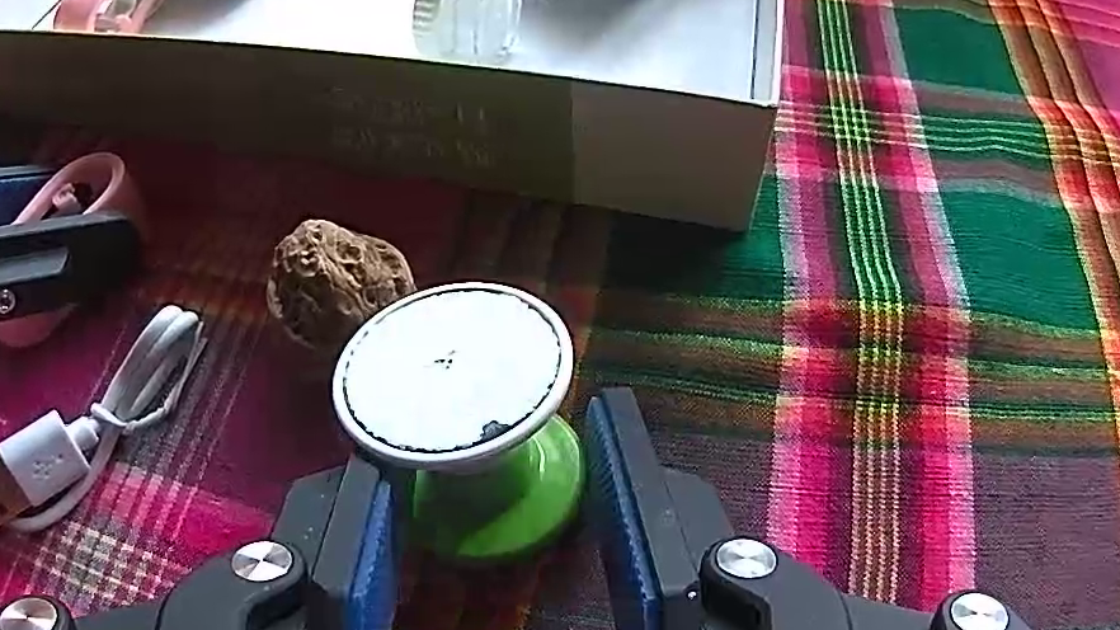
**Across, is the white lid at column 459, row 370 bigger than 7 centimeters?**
No

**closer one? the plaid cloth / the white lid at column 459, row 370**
white lid

